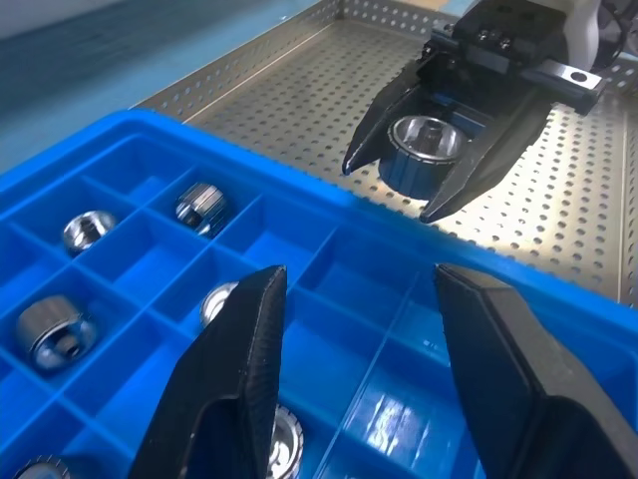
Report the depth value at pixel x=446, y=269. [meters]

0.099

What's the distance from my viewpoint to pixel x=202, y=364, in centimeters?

6.7

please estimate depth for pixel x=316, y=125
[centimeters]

39.5

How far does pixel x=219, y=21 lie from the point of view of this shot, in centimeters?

53.4

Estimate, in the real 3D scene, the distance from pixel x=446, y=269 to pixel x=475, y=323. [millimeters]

21

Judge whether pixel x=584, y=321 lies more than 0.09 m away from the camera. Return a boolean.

True

